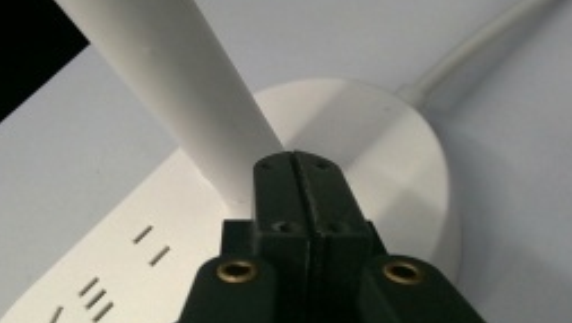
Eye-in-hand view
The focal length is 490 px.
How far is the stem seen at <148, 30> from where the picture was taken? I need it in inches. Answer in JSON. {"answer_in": 3.6}
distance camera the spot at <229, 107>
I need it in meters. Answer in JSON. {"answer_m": 0.113}
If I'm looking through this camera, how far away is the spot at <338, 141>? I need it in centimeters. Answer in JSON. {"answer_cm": 15.7}
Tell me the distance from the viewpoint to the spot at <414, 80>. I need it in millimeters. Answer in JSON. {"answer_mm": 202}
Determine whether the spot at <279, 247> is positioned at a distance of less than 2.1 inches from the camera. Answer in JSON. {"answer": false}
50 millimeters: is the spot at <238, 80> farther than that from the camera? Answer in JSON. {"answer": true}
